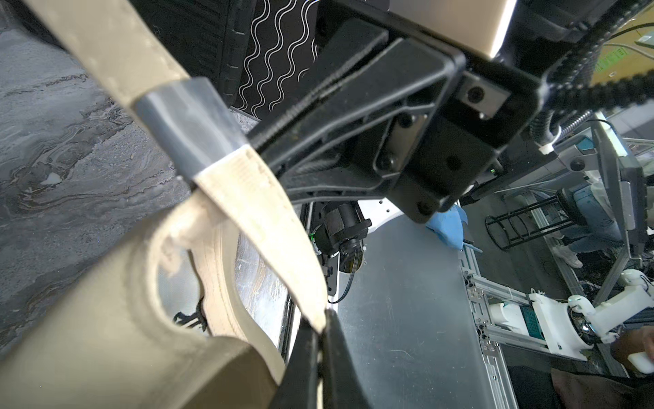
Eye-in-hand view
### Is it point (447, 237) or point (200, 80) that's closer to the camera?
point (200, 80)

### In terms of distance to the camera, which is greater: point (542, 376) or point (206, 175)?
point (542, 376)

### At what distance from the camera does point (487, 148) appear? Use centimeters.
approx. 9.8 cm

